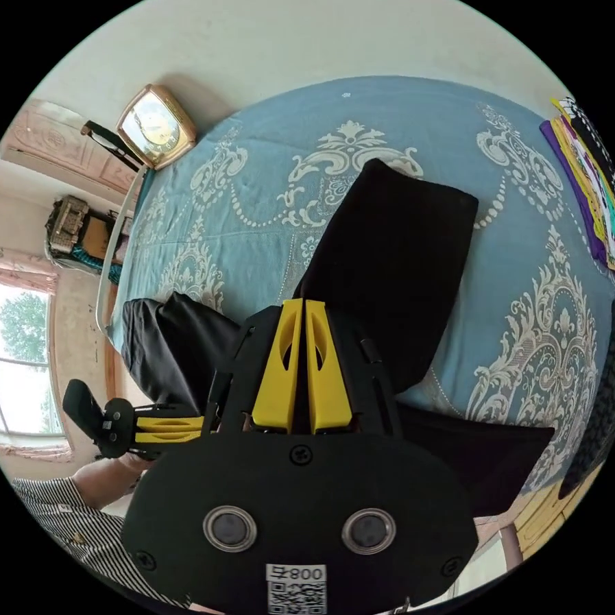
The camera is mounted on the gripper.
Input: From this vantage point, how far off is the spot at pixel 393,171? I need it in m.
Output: Approximately 0.235 m.
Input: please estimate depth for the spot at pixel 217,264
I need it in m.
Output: Looks like 0.366 m.
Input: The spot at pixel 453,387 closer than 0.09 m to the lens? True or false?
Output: false
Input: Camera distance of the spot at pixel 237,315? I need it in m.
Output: Maybe 0.331 m.
